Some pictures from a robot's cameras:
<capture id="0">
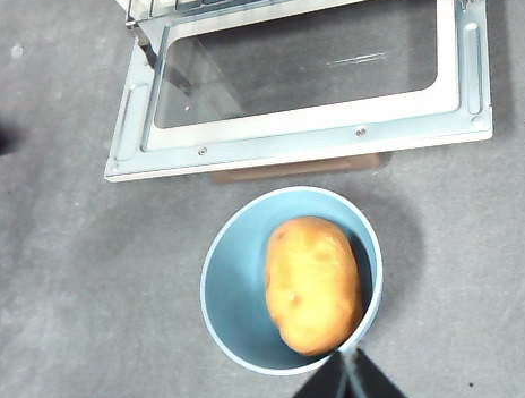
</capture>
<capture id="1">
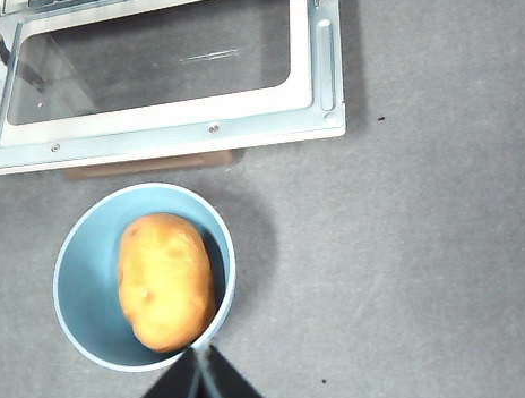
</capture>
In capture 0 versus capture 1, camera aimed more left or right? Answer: Left.
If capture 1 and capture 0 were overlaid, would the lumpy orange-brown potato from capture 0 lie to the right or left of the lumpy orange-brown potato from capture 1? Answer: Right.
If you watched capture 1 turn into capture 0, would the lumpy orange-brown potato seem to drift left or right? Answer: Right.
